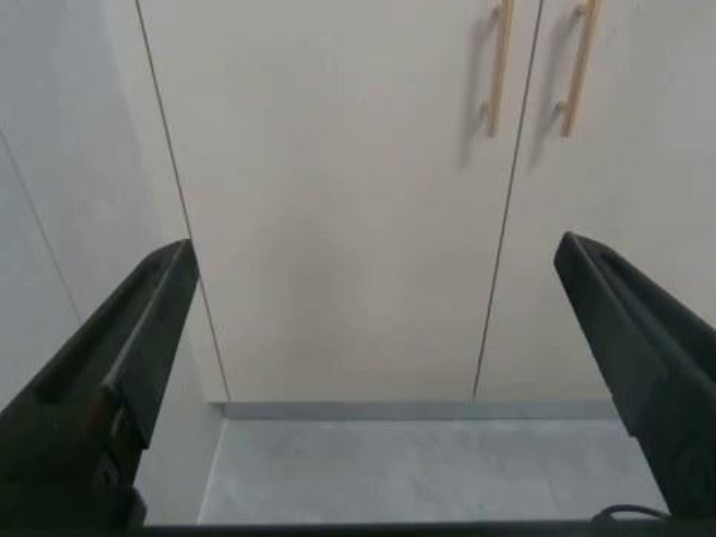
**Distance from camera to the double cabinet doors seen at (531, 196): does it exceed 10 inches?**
Yep

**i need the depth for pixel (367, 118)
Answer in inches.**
The depth is 21.2 inches.

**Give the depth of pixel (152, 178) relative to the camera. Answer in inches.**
Roughly 22.2 inches from the viewpoint.

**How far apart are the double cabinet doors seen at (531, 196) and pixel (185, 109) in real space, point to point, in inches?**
Close to 16.5 inches.

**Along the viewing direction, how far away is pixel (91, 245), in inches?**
Pixel (91, 245) sits about 18.0 inches away.

